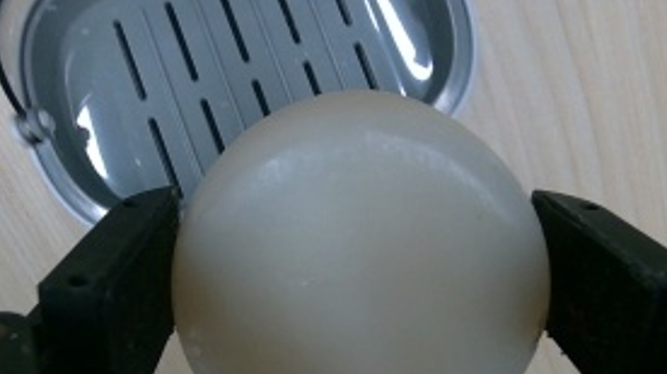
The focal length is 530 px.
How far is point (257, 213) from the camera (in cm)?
7.6
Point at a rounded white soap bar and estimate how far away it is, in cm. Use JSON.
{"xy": [361, 256], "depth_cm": 7.6}
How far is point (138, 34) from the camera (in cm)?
18.3
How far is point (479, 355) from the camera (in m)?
0.080
